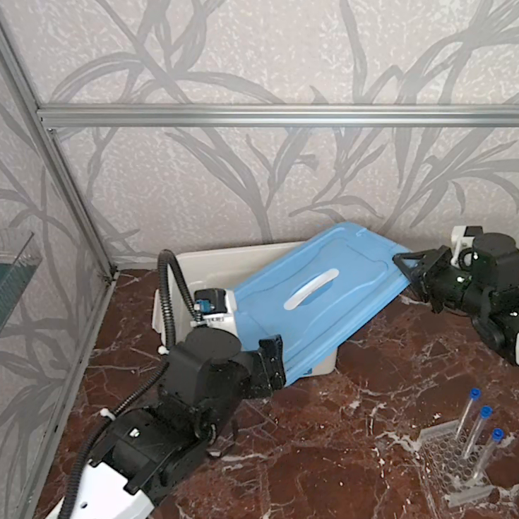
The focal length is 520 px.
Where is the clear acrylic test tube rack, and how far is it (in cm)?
(464, 481), 90.2 cm
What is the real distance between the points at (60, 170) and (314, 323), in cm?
61.8
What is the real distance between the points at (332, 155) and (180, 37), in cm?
34.6
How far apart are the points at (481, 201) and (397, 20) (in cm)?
43.6
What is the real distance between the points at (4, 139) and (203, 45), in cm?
38.4
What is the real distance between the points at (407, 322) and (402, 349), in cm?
7.4
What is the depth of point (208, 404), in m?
0.532
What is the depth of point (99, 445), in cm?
49.0
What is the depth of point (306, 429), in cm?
97.3
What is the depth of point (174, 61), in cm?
91.3
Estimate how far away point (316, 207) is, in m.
1.160
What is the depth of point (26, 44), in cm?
87.5
